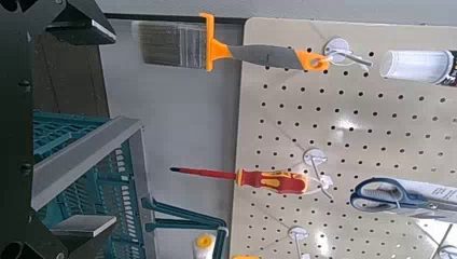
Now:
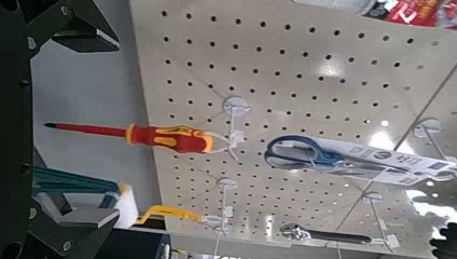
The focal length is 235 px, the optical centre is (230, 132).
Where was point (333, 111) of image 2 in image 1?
[401, 161]
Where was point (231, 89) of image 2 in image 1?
[311, 142]
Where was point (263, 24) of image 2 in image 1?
[341, 92]
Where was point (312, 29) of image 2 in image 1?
[380, 95]
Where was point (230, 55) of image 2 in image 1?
[313, 115]
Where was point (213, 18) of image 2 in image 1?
[303, 89]
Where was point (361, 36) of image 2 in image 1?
[421, 99]
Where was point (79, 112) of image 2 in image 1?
[171, 164]
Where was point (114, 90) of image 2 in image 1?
[207, 144]
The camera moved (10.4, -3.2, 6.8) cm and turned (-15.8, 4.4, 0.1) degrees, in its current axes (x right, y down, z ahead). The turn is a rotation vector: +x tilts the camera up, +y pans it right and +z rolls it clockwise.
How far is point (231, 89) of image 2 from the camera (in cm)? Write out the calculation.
Same point in image 1: (311, 142)
Lens distortion: small
Without the rotation = (311, 142) rotated by (15.8, -4.4, -0.1) degrees = (293, 77)
Shift in x = 293 - 231 = 62 px
Pixels from centre = 293 - 230 = 63 px
Depth = (focal length * move right - pixels from centre * move ahead) / shift = (235 * 10.4 - 63 * 6.8) / 62 = (2444 - 428.4) / 62 = 2015.6 / 62 = 32.5 cm
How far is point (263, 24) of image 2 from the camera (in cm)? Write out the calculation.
Same point in image 1: (341, 92)
Lens distortion: small
Without the rotation = (341, 92) rotated by (15.8, -4.4, -0.1) degrees = (328, 23)
Shift in x = 328 - 263 = 65 px
Pixels from centre = 328 - 230 = 98 px
Depth = (focal length * move right - pixels from centre * move ahead) / shift = (235 * 10.4 - 98 * 6.8) / 65 = (2444 - 666.4) / 65 = 1777.6 / 65 = 27.3 cm
